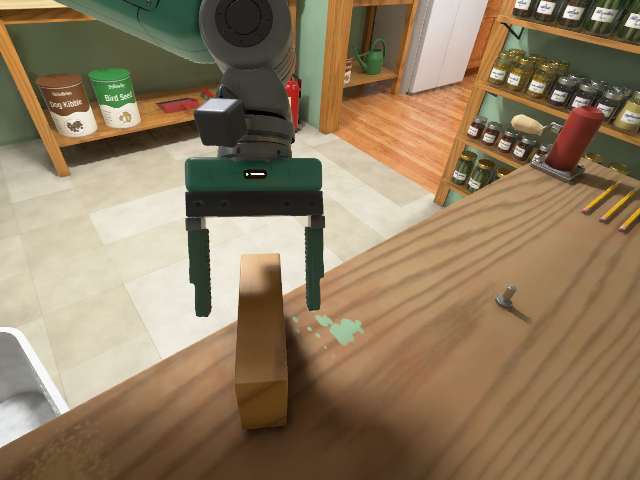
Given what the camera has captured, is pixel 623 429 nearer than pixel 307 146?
Yes

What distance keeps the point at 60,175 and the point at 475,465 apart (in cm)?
257.2

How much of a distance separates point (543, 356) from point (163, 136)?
2.806m

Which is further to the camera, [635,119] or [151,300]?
[151,300]

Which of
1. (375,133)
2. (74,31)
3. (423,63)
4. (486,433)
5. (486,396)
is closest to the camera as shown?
(486,433)

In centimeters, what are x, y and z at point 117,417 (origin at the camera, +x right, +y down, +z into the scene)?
(-18.1, 15.9, 31.8)

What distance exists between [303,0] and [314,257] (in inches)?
110.10

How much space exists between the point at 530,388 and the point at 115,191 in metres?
2.277

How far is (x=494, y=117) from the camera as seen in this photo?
1.782 m

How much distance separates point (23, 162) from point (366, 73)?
288.2 centimetres

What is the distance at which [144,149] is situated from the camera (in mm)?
2482

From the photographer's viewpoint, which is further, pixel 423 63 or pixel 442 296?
pixel 423 63

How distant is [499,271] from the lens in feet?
1.631

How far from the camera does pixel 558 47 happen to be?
1.473 meters

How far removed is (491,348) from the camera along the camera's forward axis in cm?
40.2

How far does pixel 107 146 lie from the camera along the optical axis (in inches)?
97.44

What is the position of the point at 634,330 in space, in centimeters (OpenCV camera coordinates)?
(38.6, 11.1, 43.6)

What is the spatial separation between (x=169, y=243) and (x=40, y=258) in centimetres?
56.5

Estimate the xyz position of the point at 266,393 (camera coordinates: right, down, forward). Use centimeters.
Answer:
(-4.2, 11.9, 27.6)

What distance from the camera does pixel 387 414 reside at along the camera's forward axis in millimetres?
338

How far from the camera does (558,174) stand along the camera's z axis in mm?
704

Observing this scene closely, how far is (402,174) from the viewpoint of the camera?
2490 millimetres

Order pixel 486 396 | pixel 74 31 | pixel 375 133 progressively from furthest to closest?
pixel 375 133 → pixel 74 31 → pixel 486 396
